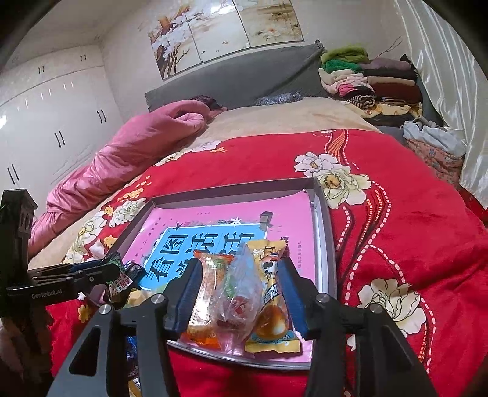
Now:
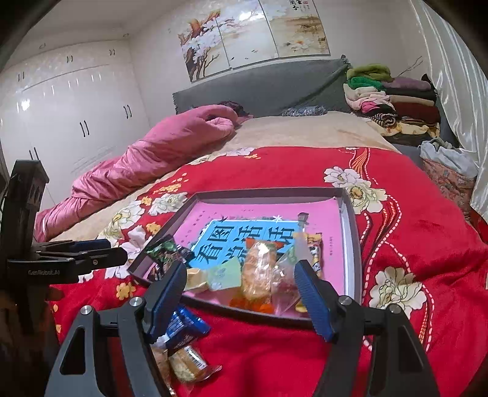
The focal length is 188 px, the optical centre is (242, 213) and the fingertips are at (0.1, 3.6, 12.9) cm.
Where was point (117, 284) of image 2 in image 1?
[78, 306]
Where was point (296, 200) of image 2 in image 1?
[259, 197]
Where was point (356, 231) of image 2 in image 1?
[330, 233]
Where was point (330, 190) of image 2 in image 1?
[299, 182]
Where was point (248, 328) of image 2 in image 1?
[194, 365]
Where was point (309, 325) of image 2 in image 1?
[262, 368]
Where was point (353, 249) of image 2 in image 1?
[326, 259]
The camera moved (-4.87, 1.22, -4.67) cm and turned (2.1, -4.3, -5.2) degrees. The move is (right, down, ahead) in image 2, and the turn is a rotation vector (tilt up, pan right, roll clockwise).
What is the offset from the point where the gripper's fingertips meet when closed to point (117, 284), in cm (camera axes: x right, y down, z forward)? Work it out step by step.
Match in image 1: (78, 306)
Lens distortion: too large to triangulate
Depth by eye ≈ 23.8 cm
Right of the camera ≈ -20.2 cm
Down from the camera ≈ 11.4 cm
From the fingertips = (right, down, depth) - fingertips = (-20.2, 11.4, 23.8) - (0.1, 3.6, 12.9) = (-20.3, 7.8, 10.9) cm
Between the fingers? no
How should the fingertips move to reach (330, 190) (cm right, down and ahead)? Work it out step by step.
Match in image 1: (299, 182)
Lens distortion: too large to triangulate
Depth by eye ≈ 29.3 cm
Right of the camera ≈ 15.0 cm
Down from the camera ≈ -3.9 cm
From the fingertips = (right, down, depth) - fingertips = (15.0, -3.9, 29.3) - (0.1, 3.6, 12.9) = (14.9, -7.5, 16.4) cm
Between the fingers? no
